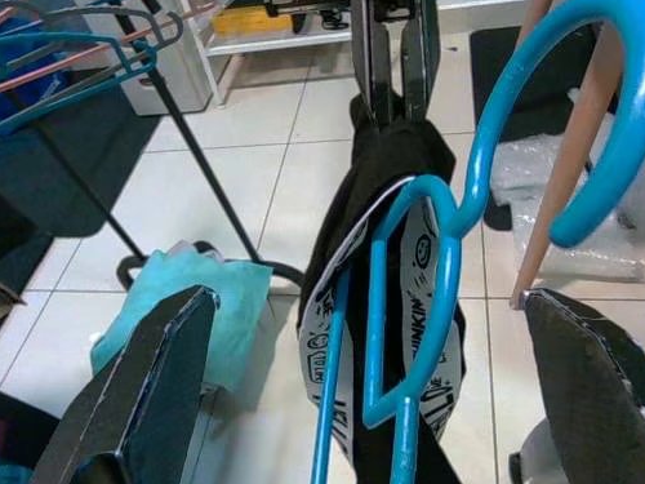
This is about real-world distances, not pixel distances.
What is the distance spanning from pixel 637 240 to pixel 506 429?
19.72 inches

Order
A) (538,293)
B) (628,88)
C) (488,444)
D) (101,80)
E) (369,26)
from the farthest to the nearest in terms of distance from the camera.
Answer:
(488,444) > (101,80) > (369,26) > (538,293) > (628,88)

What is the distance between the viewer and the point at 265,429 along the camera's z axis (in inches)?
39.42

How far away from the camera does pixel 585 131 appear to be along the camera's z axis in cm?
74.7

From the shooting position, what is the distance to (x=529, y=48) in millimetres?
104

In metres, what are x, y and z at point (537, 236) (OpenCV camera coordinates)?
(0.380, -0.010, 0.924)

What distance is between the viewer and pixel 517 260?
3.678ft

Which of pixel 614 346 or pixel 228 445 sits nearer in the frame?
pixel 614 346

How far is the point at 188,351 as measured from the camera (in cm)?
9.3

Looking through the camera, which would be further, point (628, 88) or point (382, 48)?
point (382, 48)

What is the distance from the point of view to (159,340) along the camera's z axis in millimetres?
85

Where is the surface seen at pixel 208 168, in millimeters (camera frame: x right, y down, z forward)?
(-187, -122, 871)

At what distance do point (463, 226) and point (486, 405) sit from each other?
36.37 inches

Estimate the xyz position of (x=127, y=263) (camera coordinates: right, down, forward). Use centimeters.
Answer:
(-42.8, 4.7, 116.5)

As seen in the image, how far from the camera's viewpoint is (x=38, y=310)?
1275 mm

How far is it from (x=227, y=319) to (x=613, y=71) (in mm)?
737

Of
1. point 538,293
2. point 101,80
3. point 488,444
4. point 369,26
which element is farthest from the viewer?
point 488,444

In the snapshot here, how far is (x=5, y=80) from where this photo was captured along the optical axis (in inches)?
22.38

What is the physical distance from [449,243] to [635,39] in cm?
6.0

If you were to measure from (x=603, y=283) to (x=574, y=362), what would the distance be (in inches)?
43.04

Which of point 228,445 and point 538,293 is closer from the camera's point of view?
point 538,293

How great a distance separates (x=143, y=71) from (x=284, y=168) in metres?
0.852

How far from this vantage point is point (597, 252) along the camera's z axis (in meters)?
1.044
